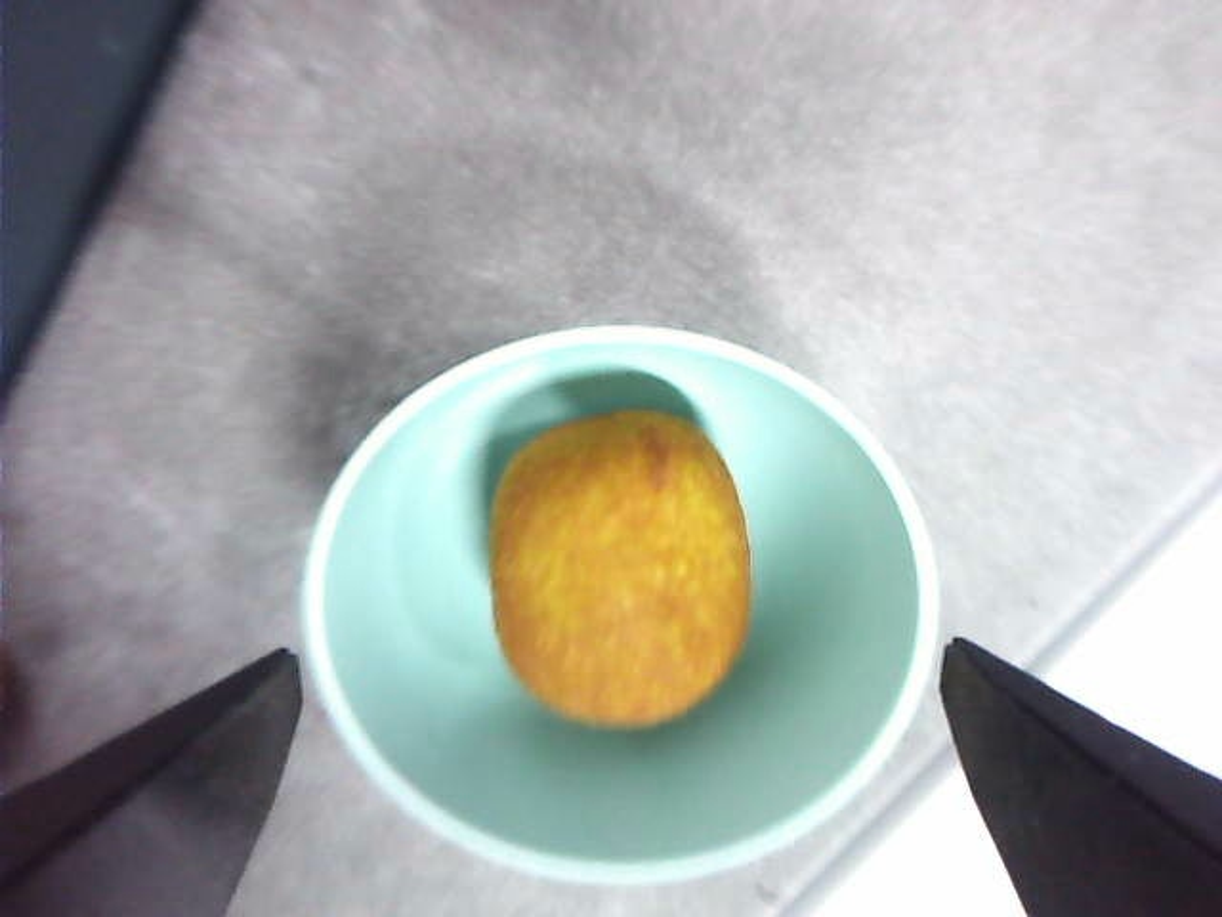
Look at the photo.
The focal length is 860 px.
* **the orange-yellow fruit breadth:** 5.6 cm.
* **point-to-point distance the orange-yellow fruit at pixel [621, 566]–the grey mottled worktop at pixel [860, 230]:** 9.4 cm.
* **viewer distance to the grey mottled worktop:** 19.8 cm.
